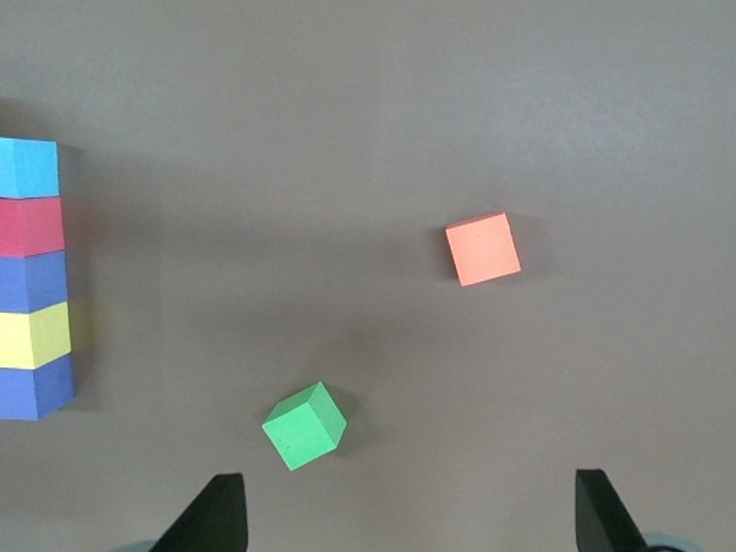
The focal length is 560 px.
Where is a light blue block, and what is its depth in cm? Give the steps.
Pixel: (19, 167)
Endpoints: (21, 140), (21, 198)
Size in pixels = 198 - 140 = 58 px
Physical size: about 5.8 cm
Distance from the camera = focal length * physical size / size in pixels = 560 * 5.8 / 58 = 56.0 cm
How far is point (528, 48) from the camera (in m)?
0.574
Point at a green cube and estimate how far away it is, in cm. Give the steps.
Pixel: (305, 425)
Endpoints: (274, 445), (336, 408)
Size in pixels = sqrt((336 - 274)^2 + (445 - 408)^2) = 72 px
Physical size: about 7.7 cm
Distance from the camera = focal length * physical size / size in pixels = 560 * 7.7 / 72 = 59.9 cm
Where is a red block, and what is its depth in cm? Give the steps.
Pixel: (19, 225)
Endpoints: (23, 199), (23, 255)
Size in pixels = 255 - 199 = 56 px
Physical size: about 5.8 cm
Distance from the camera = focal length * physical size / size in pixels = 560 * 5.8 / 56 = 58.0 cm
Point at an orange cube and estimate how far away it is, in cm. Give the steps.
Pixel: (481, 239)
Endpoints: (474, 218), (491, 279)
Size in pixels = sqrt((491 - 474)^2 + (279 - 218)^2) = 63 px
Physical size: about 6.3 cm
Distance from the camera = focal length * physical size / size in pixels = 560 * 6.3 / 63 = 56.0 cm
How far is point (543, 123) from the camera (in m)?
0.588
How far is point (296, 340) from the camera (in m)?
0.642
